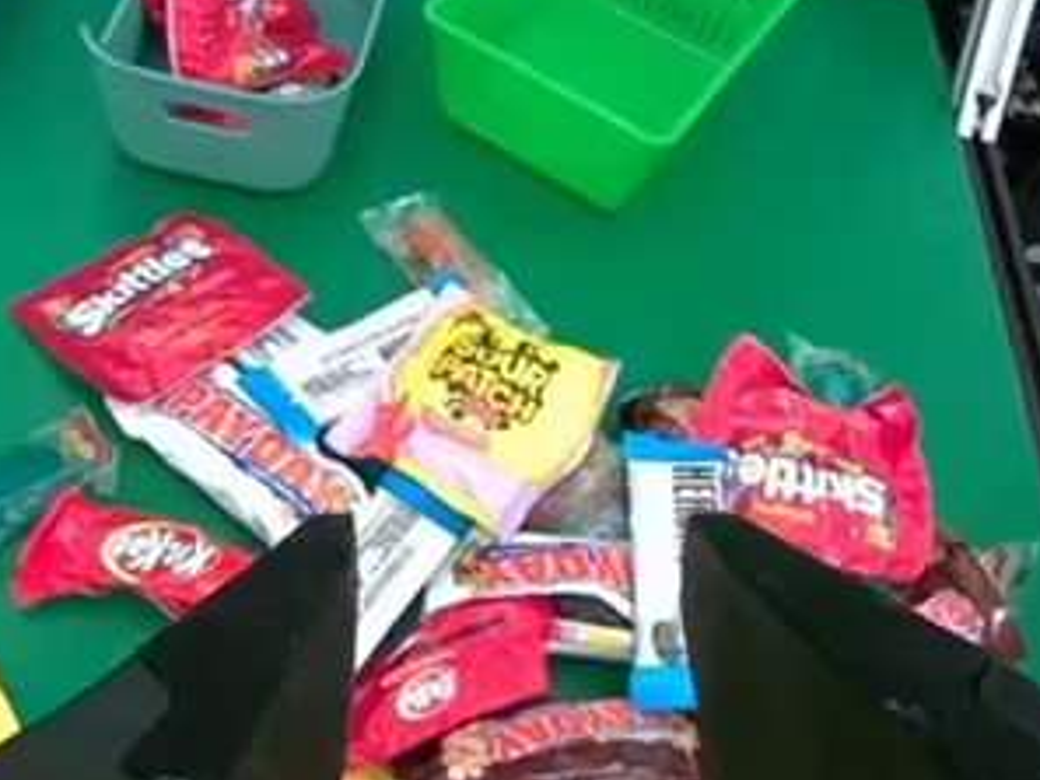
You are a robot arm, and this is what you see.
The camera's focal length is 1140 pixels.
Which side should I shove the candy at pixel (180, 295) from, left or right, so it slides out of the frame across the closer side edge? Right.
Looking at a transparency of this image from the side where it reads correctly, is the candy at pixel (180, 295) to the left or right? Left.
